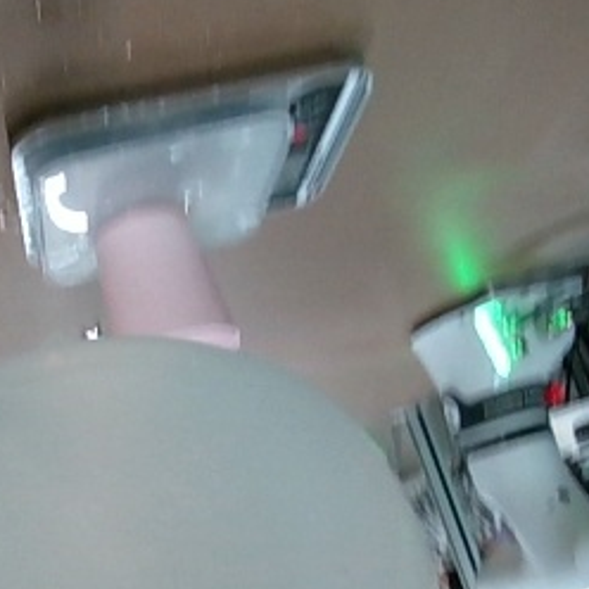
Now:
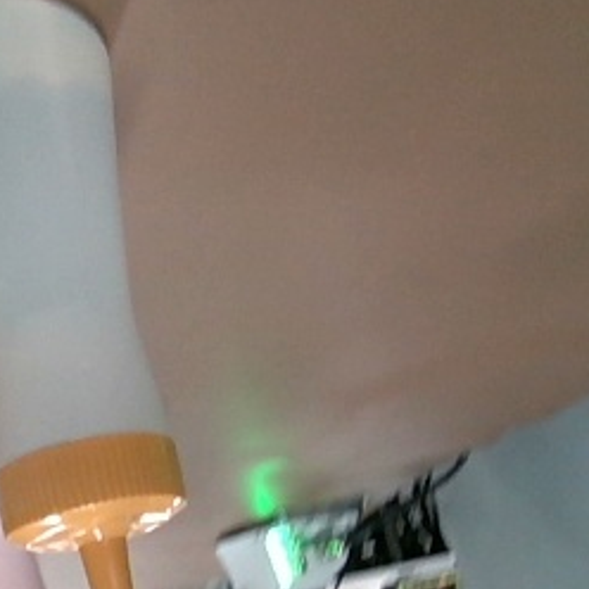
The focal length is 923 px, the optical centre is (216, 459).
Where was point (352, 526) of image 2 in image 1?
[578, 294]
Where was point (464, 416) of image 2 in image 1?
out of view
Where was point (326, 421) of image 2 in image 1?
[576, 80]
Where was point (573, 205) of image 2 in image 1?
out of view
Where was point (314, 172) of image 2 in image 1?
out of view
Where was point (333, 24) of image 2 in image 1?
out of view
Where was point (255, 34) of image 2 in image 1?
out of view
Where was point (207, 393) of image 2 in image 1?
out of view
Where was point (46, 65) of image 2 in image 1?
out of view
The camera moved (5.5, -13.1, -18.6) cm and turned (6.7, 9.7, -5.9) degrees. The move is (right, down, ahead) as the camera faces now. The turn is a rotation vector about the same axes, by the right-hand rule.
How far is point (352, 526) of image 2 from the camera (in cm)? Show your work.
Match in image 1: (578, 294)
Lens distortion: small
Corrected for the turn = (578, 294) rotated by (-6.7, -9.7, 5.9) degrees = (413, 437)
Disparity in y = 437 - 526 = -89 px
Pixels from centre = 437 - 459 = -22 px
Depth = (focal length * move down - pixels from centre * move ahead) / disparity = (923 * (-13.1) - (-22) * (-18.6)) / (-89) = (-12091.3 - 409.2) / (-89) = -12500.5 / (-89) = 140.5 cm
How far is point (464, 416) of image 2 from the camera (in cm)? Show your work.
Match in image 1: out of view, so can't triangulate
Estimated depth ~ 101.5 cm
